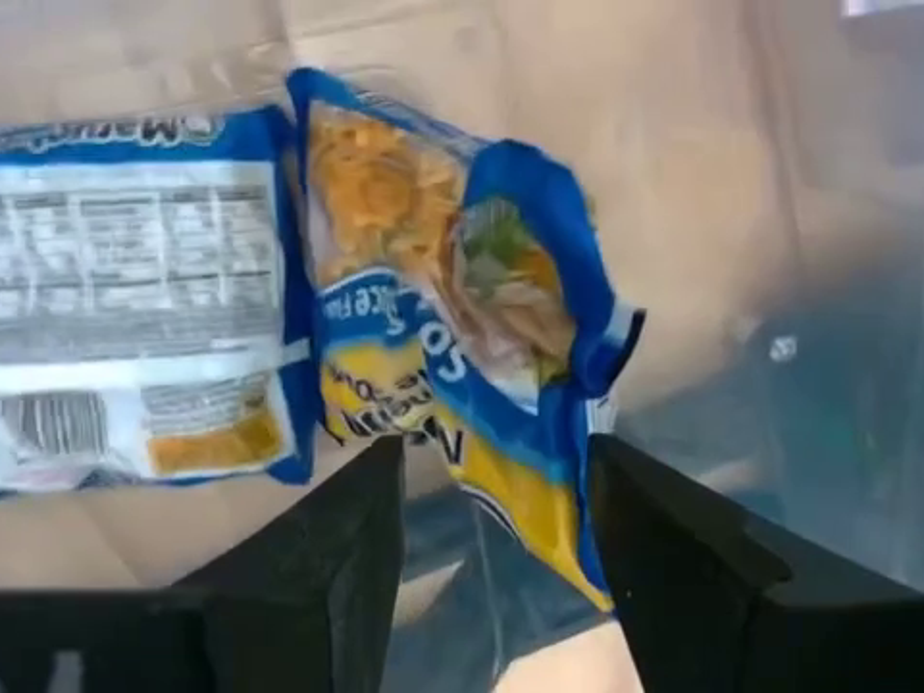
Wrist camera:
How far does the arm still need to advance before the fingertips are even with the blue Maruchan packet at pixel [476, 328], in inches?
Something like 1.0 inches.
